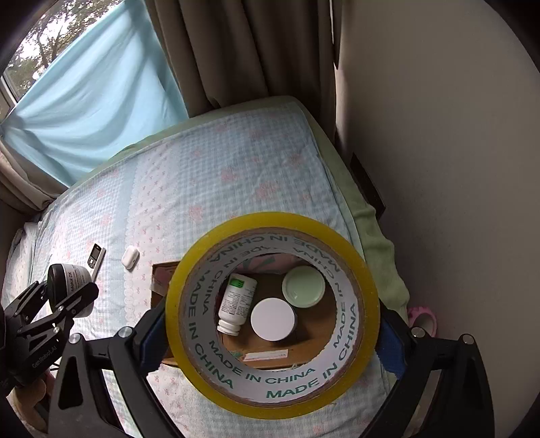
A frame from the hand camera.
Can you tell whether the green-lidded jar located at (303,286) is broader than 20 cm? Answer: No
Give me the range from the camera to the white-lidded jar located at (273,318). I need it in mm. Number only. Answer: 295
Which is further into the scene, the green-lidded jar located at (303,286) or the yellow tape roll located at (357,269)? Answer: green-lidded jar
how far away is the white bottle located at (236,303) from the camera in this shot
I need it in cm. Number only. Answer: 32.4
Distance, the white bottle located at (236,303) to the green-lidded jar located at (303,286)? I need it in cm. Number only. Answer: 11.4
